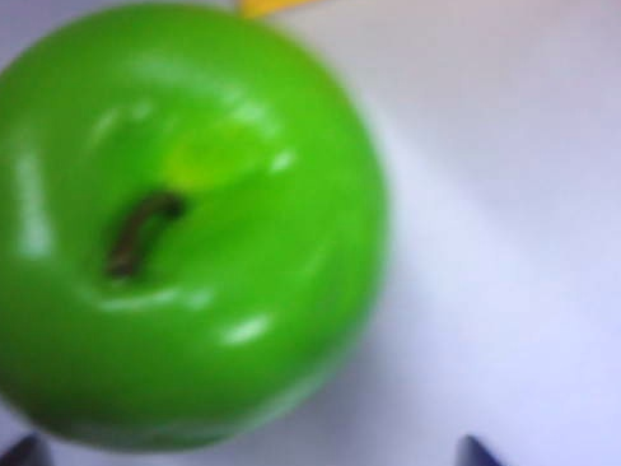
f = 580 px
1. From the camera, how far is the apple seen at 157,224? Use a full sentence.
In this image, the depth of the apple seen at 157,224 is roughly 90 millimeters.
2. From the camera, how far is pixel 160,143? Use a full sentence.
In this image, the depth of pixel 160,143 is roughly 92 millimeters.
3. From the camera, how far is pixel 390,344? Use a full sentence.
In this image, the depth of pixel 390,344 is roughly 152 millimeters.
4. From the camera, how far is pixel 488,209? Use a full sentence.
In this image, the depth of pixel 488,209 is roughly 162 millimeters.
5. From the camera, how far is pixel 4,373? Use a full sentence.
In this image, the depth of pixel 4,373 is roughly 86 millimeters.
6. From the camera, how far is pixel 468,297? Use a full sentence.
In this image, the depth of pixel 468,297 is roughly 157 millimeters.
